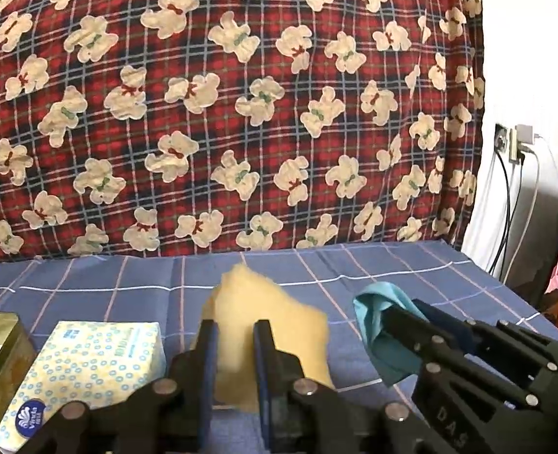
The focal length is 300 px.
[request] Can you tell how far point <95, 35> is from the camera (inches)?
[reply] 10.9 inches
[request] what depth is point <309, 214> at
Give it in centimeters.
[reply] 49.4 centimeters
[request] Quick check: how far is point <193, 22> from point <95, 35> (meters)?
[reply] 0.132 meters
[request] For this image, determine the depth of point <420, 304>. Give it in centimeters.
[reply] 17.0 centimeters
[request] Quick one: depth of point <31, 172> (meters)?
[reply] 0.309 meters
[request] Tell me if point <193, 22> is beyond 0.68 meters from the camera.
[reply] No
